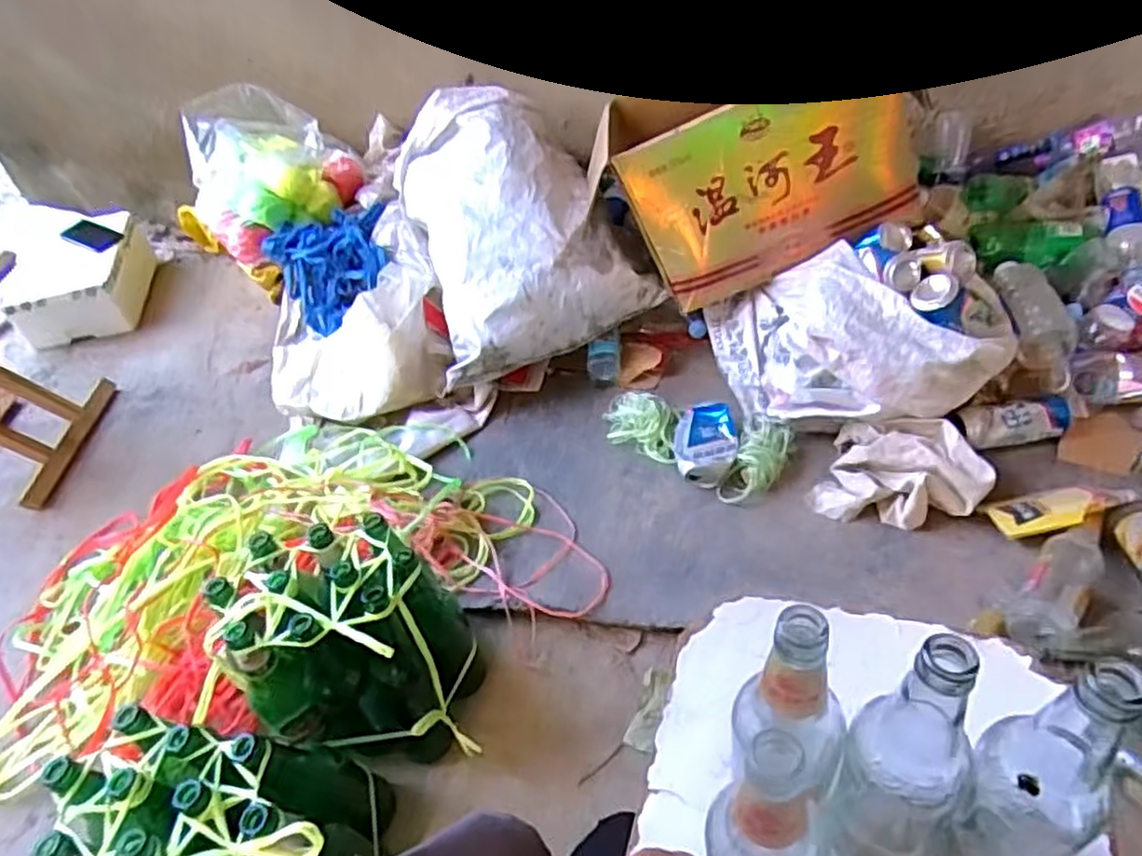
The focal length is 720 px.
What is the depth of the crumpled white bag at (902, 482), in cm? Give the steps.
Edges: (811, 489), (993, 489)
Real size ≈ 26.1 cm
Size in pixels = 993 - 811 = 182 px
Depth = focal length * real size / size in pixels = 720 * 26.1 / 182 = 103.3 cm
